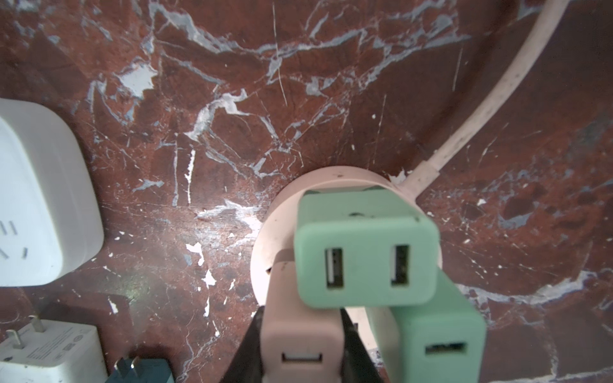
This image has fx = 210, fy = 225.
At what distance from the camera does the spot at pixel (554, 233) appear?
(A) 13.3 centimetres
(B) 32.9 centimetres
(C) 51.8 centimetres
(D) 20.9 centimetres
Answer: A
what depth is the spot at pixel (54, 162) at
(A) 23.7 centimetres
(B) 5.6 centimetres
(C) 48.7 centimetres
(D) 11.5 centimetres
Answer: D
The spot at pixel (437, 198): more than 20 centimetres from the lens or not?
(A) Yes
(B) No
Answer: B
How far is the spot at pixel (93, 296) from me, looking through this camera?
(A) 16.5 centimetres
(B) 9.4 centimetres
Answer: A
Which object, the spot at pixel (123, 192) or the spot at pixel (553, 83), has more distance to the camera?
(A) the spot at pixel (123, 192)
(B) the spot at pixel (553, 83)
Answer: A
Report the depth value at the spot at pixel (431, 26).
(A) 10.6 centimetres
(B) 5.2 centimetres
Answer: A
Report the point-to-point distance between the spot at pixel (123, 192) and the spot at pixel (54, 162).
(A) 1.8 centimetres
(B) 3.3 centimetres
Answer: B
